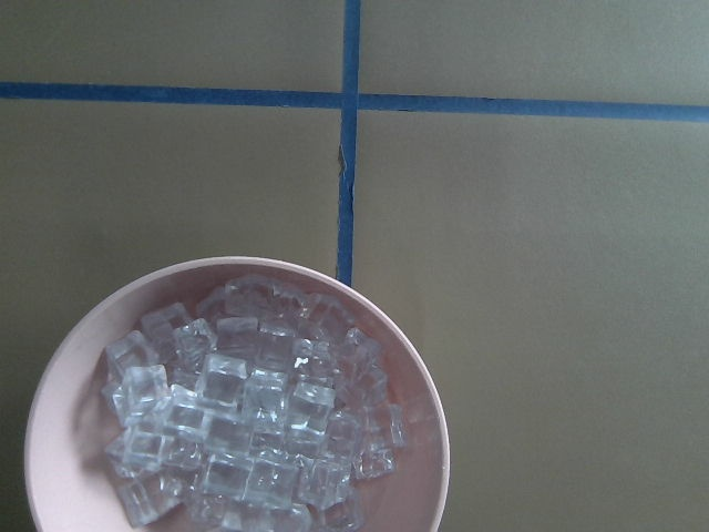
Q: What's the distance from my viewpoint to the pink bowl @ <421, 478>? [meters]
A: 0.273 meters
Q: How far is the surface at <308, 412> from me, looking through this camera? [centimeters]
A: 27.6 centimeters
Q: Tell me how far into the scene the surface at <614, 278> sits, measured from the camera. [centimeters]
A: 34.6 centimeters
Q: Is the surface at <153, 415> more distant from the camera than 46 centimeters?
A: no
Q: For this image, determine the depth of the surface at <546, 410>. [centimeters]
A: 35.0 centimeters
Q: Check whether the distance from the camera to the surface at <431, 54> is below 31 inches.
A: yes
